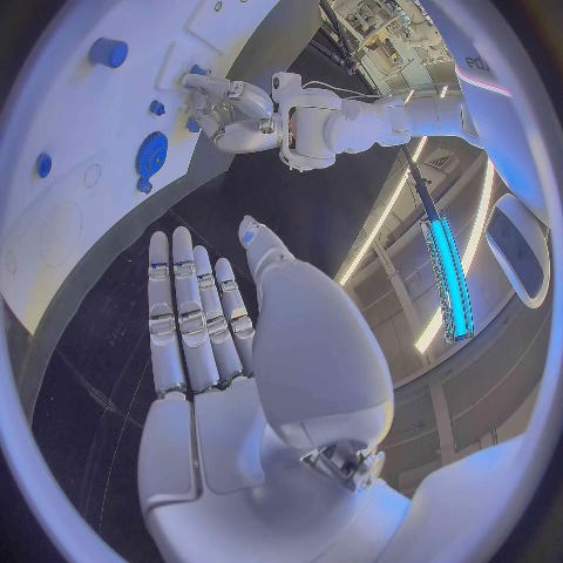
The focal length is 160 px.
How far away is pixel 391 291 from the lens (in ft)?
7.564

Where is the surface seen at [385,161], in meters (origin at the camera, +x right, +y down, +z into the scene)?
(1.033, -0.908, 1.127)

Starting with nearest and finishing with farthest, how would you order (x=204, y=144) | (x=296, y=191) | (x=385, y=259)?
(x=204, y=144), (x=296, y=191), (x=385, y=259)

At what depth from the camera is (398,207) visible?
2.319 m

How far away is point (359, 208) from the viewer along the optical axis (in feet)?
4.066

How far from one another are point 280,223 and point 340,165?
0.624 m

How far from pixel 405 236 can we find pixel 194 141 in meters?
3.258

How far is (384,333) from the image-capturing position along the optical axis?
7.594ft

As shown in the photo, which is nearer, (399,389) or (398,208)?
(399,389)

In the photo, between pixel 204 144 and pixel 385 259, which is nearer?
pixel 204 144

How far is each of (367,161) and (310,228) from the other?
2.431 feet

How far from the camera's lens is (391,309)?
7.499ft

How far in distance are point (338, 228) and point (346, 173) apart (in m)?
0.383

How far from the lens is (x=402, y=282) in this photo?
2150mm

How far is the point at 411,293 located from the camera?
217.4 cm

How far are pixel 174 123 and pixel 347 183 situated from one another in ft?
4.282

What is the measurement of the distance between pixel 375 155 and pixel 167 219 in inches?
64.58

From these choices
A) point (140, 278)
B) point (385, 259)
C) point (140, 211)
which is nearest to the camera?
point (140, 211)

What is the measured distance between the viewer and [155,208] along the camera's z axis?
0.935 feet

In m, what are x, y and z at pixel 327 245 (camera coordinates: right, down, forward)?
(0.441, -0.240, 1.300)

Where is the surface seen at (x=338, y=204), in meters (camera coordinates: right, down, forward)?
(0.512, -0.502, 1.189)

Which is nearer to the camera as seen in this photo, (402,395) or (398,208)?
(402,395)

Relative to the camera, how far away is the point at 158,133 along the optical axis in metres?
0.156
